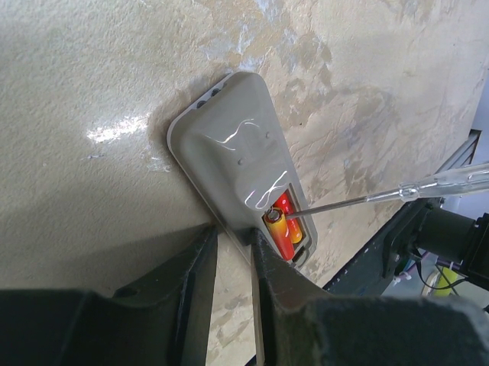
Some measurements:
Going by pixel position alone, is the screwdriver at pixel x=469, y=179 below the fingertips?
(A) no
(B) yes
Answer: A
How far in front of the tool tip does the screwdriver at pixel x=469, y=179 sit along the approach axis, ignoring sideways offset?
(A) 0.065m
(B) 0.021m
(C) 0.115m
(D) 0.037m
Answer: B
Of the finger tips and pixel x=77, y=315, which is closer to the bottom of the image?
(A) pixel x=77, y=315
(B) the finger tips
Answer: A
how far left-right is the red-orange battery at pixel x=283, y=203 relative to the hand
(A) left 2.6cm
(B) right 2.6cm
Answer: B
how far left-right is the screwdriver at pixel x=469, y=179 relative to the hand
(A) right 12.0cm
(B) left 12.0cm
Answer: A
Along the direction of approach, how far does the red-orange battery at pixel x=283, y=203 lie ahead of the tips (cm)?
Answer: 1.7cm
